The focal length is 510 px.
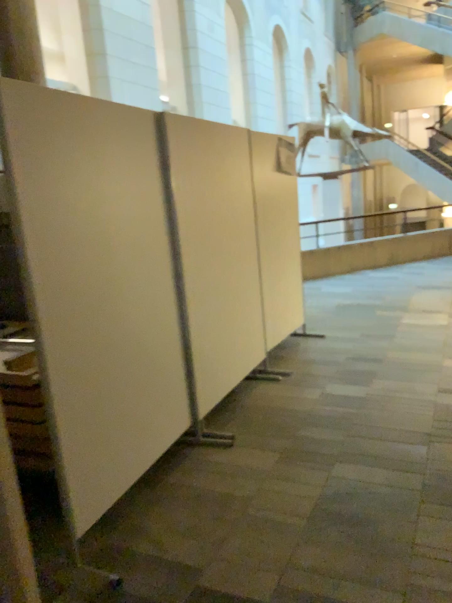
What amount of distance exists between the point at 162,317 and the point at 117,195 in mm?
724

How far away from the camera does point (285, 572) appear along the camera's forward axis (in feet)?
6.54

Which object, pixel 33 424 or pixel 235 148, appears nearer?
pixel 33 424

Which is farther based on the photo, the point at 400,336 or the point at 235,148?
the point at 400,336

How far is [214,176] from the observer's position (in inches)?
131

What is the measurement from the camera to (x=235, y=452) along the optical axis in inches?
116

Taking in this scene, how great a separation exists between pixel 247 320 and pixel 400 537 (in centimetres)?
203

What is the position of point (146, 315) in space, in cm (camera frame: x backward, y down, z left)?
(-262, 8, 42)

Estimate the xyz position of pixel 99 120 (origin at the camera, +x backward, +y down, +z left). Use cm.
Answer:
(-225, -80, 57)

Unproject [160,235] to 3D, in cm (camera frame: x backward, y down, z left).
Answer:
(-276, -35, 36)

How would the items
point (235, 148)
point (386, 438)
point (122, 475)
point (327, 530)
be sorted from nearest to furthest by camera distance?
point (327, 530) < point (122, 475) < point (386, 438) < point (235, 148)

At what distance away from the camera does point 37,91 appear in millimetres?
1921

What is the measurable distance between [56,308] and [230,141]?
2.10 metres

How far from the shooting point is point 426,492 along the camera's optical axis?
2.41 meters

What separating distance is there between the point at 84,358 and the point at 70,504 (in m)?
0.59

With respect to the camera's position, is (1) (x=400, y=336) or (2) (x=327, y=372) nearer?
(2) (x=327, y=372)

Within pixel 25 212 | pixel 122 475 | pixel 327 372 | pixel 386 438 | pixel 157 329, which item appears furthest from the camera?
pixel 327 372

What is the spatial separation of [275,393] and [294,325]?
1.28 meters

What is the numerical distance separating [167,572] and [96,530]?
1.53 ft

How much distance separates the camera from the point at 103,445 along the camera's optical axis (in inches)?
89.4

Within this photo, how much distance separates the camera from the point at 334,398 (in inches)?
141

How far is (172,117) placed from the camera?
9.31 ft

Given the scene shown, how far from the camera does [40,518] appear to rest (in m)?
2.46
